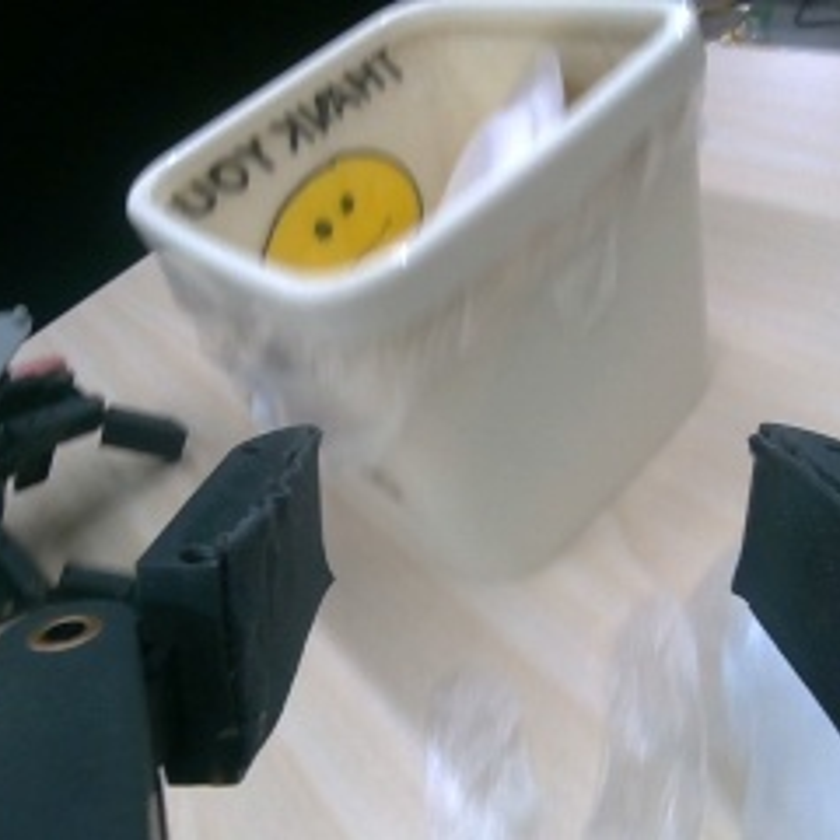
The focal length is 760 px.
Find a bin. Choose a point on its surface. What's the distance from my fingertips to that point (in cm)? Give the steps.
Where the fingertips would meet: pixel (524, 479), depth ~ 11.2 cm
Bin: pixel (484, 341), depth ~ 21.2 cm
Forward = object depth - fingertip depth = 21.2 - 11.2 = 10.0 cm
Right of the fingertips ~ -0.3 cm
Down from the fingertips ~ -3.1 cm
Total distance = sqrt(forward**2 + right**2 + down**2) = sqrt(10.0**2 + (-0.3)**2 + (-3.1)**2) = 10.5 cm
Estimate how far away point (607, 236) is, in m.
0.225
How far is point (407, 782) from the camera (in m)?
0.249
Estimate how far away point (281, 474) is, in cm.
8.7
